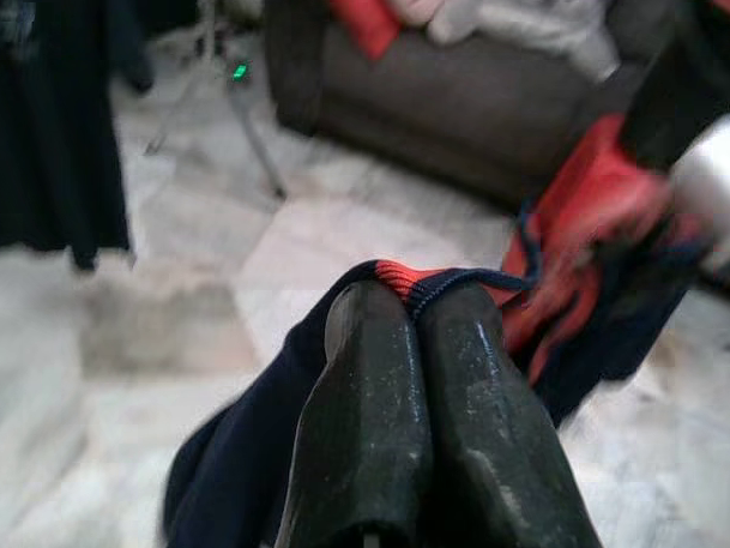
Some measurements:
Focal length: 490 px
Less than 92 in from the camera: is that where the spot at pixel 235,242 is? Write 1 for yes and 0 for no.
1
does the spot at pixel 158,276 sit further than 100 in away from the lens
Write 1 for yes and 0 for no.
0
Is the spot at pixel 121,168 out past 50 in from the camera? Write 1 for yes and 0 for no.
0
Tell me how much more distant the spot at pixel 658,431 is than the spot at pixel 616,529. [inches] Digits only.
6.6
